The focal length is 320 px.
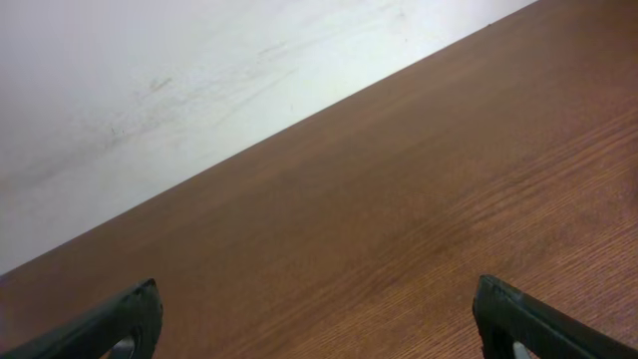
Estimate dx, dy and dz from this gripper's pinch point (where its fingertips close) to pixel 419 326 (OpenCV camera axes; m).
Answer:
(0.078, 0.079, 0.154)

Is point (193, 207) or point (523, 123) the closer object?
point (523, 123)

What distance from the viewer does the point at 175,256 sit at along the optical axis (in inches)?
17.15

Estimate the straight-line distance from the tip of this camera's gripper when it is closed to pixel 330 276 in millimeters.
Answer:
230

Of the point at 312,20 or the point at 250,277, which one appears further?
the point at 312,20

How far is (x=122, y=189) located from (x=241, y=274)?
14.38 inches

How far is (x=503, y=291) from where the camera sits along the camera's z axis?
81 mm

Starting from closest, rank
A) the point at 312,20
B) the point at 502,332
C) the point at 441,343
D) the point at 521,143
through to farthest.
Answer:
the point at 502,332 < the point at 441,343 < the point at 521,143 < the point at 312,20

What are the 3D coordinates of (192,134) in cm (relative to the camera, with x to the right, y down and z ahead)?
(-23.0, -8.4, 58.5)

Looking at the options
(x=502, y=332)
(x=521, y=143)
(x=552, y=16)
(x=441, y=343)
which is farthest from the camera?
(x=552, y=16)

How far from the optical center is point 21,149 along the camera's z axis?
1.668 ft

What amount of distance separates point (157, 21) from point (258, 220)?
0.348 meters

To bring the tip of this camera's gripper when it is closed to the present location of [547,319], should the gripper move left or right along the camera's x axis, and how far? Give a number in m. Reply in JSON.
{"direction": "right", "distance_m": 0.049}

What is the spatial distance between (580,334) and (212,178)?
0.578 meters

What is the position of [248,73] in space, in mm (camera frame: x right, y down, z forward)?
(-126, -189, 571)

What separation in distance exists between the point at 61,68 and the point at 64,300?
33.9 cm

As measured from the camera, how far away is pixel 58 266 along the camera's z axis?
0.535m

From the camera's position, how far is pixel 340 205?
1.296ft

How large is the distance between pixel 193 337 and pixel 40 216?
0.450 m

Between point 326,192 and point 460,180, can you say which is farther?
point 326,192

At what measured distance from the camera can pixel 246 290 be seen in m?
0.342

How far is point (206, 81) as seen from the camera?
0.553 m

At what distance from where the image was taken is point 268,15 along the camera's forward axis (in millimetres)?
539

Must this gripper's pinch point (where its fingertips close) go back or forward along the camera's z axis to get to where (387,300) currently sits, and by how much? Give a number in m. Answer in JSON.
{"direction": "forward", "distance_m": 0.181}

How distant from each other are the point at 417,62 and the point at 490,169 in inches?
15.33

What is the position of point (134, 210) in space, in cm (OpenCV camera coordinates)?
(-34.4, 5.6, 59.5)

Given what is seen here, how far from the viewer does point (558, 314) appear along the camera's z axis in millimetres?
69
